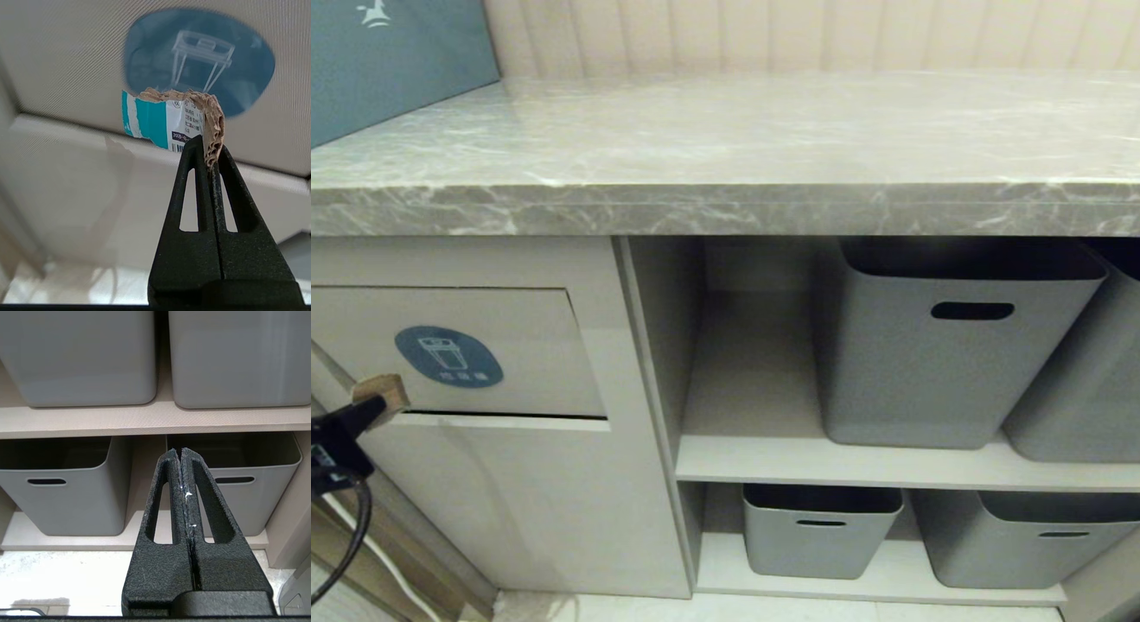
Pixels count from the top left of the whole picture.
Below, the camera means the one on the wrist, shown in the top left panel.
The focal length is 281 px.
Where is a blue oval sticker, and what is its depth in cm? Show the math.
Position in the image: (245, 56)
Opposite edges: (125, 38), (271, 78)
Size in the image = √((271 - 125)² + (78 - 38)²) = 151 px
Real size ≈ 10.0 cm
Distance = focal length · real size / size in the image = 281 · 10.0 / 151 = 18.6 cm
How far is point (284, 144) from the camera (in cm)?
25.5
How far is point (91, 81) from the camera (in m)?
0.21
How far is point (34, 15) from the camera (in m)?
0.17
